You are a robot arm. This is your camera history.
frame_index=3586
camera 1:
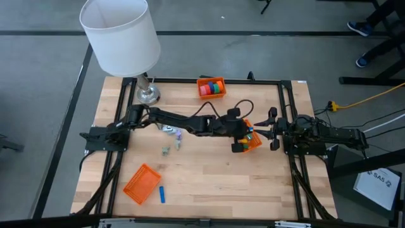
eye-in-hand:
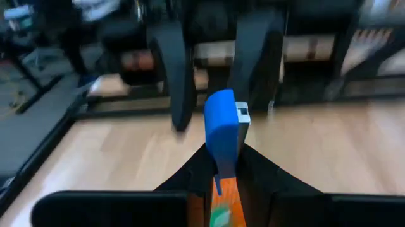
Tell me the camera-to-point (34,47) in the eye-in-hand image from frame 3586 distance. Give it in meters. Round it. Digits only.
3.0
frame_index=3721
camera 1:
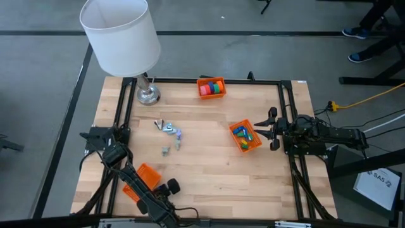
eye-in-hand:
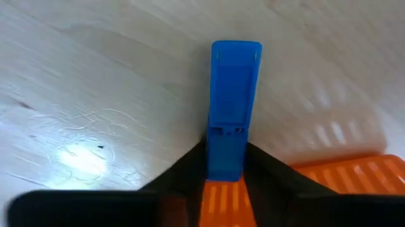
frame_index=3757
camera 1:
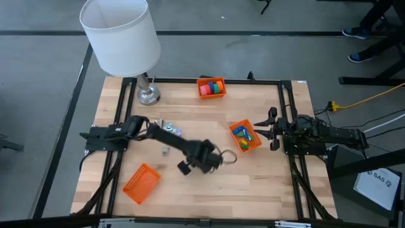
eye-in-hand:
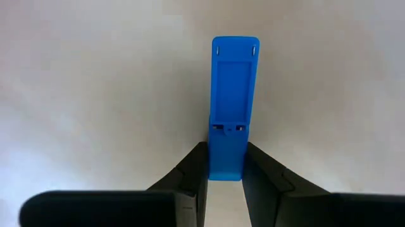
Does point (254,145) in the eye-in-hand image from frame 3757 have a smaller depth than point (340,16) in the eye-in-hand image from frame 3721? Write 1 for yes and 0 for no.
0
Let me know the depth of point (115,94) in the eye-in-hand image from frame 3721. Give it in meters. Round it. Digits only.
0.1
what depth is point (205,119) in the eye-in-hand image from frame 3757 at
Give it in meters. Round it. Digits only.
0.1
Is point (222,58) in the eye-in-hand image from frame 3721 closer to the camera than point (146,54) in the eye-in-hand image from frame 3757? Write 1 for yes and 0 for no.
1
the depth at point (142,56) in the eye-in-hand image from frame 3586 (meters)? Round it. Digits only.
0.2
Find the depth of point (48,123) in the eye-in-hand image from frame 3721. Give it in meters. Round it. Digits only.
0.1
